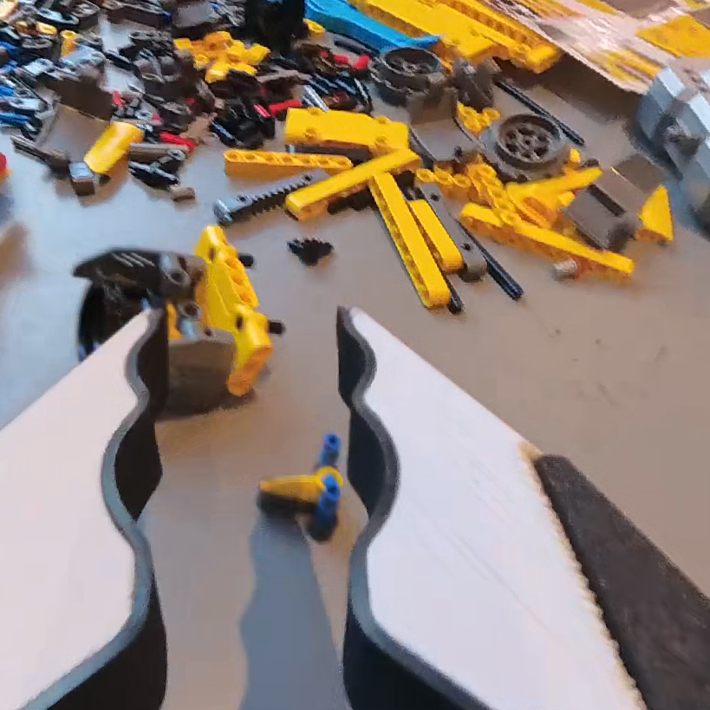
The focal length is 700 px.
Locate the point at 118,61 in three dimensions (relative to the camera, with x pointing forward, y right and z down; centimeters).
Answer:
(35.4, -12.6, -15.0)

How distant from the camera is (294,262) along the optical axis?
279 mm

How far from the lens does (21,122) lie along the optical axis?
0.306 meters

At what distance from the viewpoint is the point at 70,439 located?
93 millimetres

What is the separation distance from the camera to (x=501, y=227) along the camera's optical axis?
0.989 ft

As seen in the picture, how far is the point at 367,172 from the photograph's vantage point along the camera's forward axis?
12.22 inches

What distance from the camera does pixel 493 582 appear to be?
0.079 meters

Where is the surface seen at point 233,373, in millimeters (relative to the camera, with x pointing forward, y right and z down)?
(215, -40, 6)

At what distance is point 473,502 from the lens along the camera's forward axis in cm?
9.0

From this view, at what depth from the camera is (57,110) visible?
302mm

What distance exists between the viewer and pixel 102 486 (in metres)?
0.085
